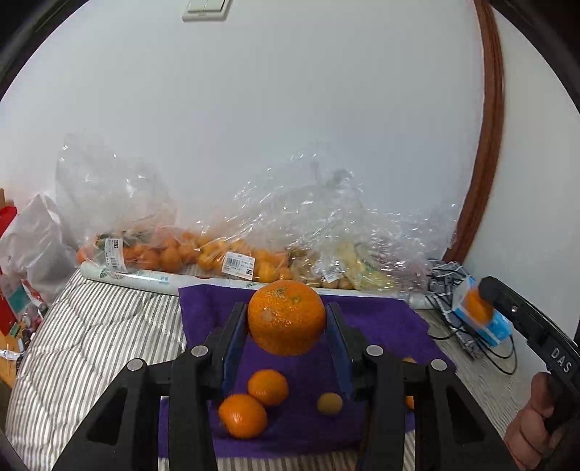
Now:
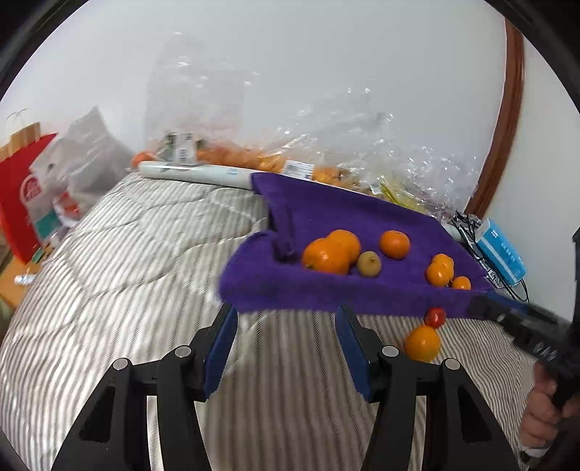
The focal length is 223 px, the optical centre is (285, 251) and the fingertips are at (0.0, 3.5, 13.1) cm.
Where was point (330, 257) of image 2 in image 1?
[241, 418]
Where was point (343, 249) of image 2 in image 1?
[259, 404]
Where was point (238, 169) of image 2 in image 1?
[169, 277]
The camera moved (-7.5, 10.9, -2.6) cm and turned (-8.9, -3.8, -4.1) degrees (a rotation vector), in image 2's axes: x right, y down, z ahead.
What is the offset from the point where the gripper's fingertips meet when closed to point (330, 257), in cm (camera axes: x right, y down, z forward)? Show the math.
In image 1: (241, 418)
Lens distortion: too large to triangulate
Depth ~ 19.0 cm
Right of the camera = (x - centre x) * depth / focal length = (330 - 285) * 19.0 / 223 = 3.8 cm
Down from the camera = (y - centre y) * depth / focal length = (257 - 251) * 19.0 / 223 = 0.5 cm
From the fingertips = (right, down, depth) - fingertips = (3.8, 0.5, 19.0) - (0.0, 3.5, 13.1) = (3.8, -3.0, 5.9) cm
Between the fingers? no
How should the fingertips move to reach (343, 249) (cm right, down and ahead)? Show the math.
In image 1: (259, 404)
Lens distortion: too large to triangulate
Depth ~ 20.2 cm
Right of the camera = (x - centre x) * depth / focal length = (343 - 285) * 20.2 / 223 = 5.3 cm
Down from the camera = (y - centre y) * depth / focal length = (249 - 251) * 20.2 / 223 = -0.2 cm
From the fingertips = (right, down, depth) - fingertips = (5.3, -0.2, 20.2) - (0.0, 3.5, 13.1) = (5.3, -3.7, 7.1) cm
Between the fingers? no
